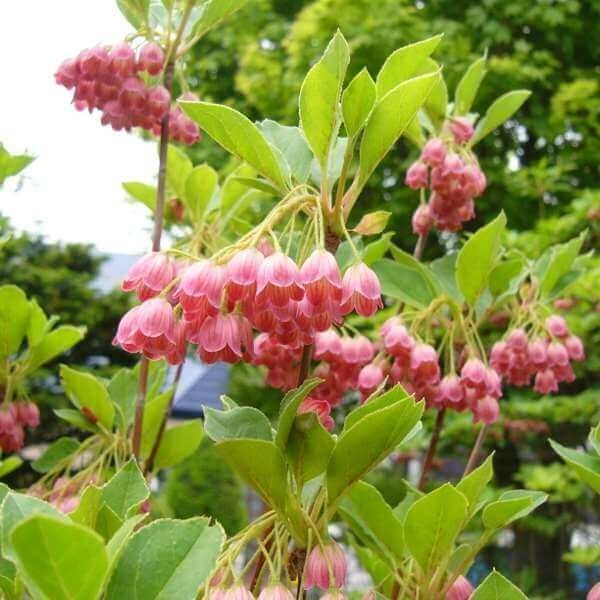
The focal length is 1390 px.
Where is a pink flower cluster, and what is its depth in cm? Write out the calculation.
Position in the image: (241, 306)
Endpoints: (121, 320), (379, 294)
Size in the image = sqrt((379 - 121)^2 + (320 - 294)^2) = 259 px
Physical size: about 4.9 cm
Distance = focal length * physical size / size in the image = 1390 * 4.9 / 259 = 26.3 cm
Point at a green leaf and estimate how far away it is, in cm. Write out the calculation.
Position in the image: (324, 99)
Endpoints: (321, 170), (338, 30)
Size in the image = sqrt((338 - 321)^2 + (170 - 30)^2) = 141 px
Physical size: about 2.6 cm
Distance = focal length * physical size / size in the image = 1390 * 2.6 / 141 = 25.6 cm
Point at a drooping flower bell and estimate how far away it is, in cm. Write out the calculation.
Position in the image: (361, 291)
Endpoints: (358, 263), (363, 316)
Size in the image = sqrt((363 - 358)^2 + (316 - 263)^2) = 53 px
Physical size: about 1.0 cm
Distance = focal length * physical size / size in the image = 1390 * 1.0 / 53 = 26.2 cm
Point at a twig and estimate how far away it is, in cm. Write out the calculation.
Position in the image: (432, 447)
Endpoints: (420, 489), (443, 408)
Size in the image = sqrt((443 - 420)^2 + (489 - 408)^2) = 84 px
Physical size: about 2.2 cm
Distance = focal length * physical size / size in the image = 1390 * 2.2 / 84 = 36.4 cm
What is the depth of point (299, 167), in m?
0.29
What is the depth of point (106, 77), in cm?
36.6
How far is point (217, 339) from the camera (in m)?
0.27
